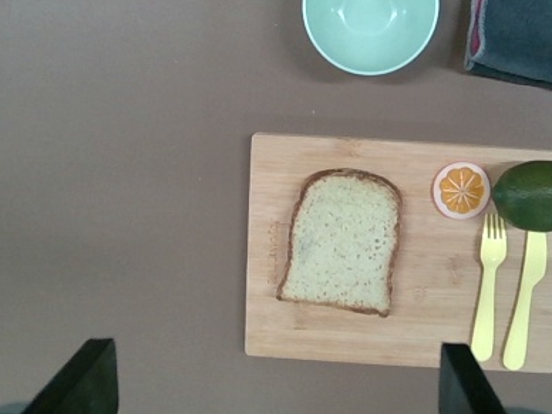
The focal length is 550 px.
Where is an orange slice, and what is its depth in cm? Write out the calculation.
Pixel: (463, 182)
Edge pixels: (461, 162), (461, 218)
Span in pixels = 218 − 162 = 56 px
True span ≈ 5.6 cm
Depth = focal length × true span / span in pixels = 550 × 5.6 / 56 = 55.0 cm
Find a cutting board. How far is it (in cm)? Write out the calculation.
Pixel: (437, 263)
Edge pixels: (406, 364), (417, 142)
Span in pixels = √((417 − 406)² + (364 − 142)²) = 222 px
True span ≈ 23.7 cm
Depth = focal length × true span / span in pixels = 550 × 23.7 / 222 = 58.7 cm
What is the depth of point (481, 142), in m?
0.552
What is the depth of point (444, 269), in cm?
56.3
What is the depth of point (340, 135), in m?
0.556
